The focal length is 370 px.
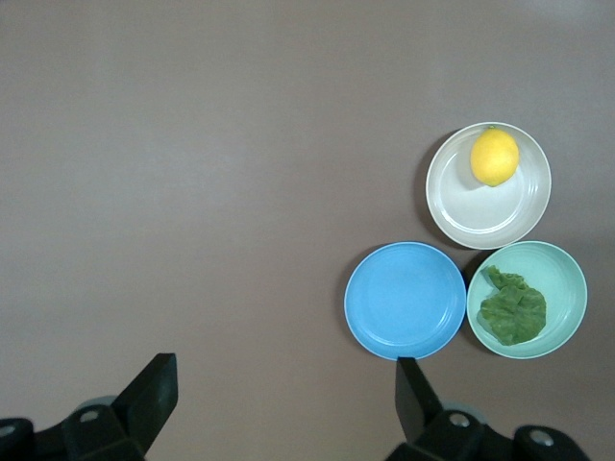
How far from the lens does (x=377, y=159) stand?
0.596 m

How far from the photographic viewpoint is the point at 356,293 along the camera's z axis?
0.610m

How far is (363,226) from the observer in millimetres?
608

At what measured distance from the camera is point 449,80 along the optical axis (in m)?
0.583

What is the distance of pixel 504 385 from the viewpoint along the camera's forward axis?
0.638 metres

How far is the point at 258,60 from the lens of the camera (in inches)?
22.79

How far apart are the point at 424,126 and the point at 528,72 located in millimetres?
184

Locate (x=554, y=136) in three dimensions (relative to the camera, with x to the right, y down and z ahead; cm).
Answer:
(39.2, -15.7, 59.2)

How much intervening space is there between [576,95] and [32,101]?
33.93 inches

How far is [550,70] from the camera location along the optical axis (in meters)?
0.582

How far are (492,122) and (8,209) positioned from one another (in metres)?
0.796

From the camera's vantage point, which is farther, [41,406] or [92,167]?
[41,406]

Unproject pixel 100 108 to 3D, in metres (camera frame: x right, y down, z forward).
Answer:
(-0.333, -0.201, 0.586)

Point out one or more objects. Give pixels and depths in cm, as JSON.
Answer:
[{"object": "lettuce", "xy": [513, 308], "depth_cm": 60.1}, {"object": "lemon", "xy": [494, 157], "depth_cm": 53.2}]

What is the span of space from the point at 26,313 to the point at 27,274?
6.8 cm

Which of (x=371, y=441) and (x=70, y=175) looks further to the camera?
(x=371, y=441)

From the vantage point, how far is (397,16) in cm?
57.3
